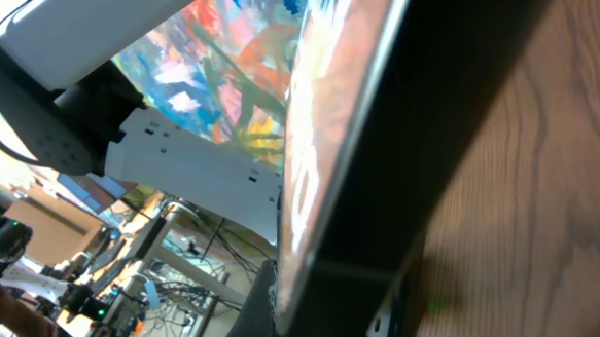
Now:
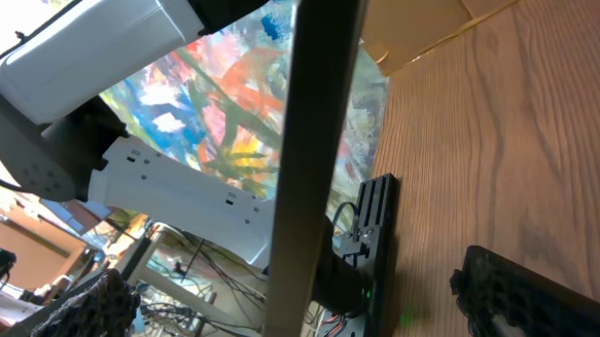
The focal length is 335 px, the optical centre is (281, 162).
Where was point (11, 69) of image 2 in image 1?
[19, 28]
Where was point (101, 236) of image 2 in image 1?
[117, 215]
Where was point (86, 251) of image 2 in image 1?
[103, 229]
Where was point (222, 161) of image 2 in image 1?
[237, 142]
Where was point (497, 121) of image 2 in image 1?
[539, 99]
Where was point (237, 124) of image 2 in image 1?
[253, 104]
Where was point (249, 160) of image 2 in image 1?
[265, 141]
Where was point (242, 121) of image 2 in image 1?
[258, 101]
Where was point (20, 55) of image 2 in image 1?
[26, 13]
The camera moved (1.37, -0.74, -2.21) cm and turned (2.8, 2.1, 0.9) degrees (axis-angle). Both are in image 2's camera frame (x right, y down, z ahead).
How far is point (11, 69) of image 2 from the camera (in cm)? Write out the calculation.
Match in image 1: (19, 28)
Lens distortion: small
Corrected for the turn = (19, 28) rotated by (-2.8, -2.1, -0.9) degrees = (2, 47)
Parallax in y = 47 - 69 = -22 px
Pixels from centre = 47 - 162 = -115 px
Depth = (focal length * move down - pixels from centre * move ahead) / parallax = (335 * (-0.74) - (-115) * (-2.21)) / (-22) = (-247.9 - 254.15) / (-22) = -502.05 / (-22) = 22.8 cm
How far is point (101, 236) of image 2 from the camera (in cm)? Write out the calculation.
Match in image 1: (117, 215)
Lens distortion: small
Corrected for the turn = (117, 215) rotated by (-2.8, -2.1, -0.9) degrees = (101, 236)
Parallax in x = 101 - 101 = 0 px, too small to triangulate
Depth by eye ≈ 245.4 cm
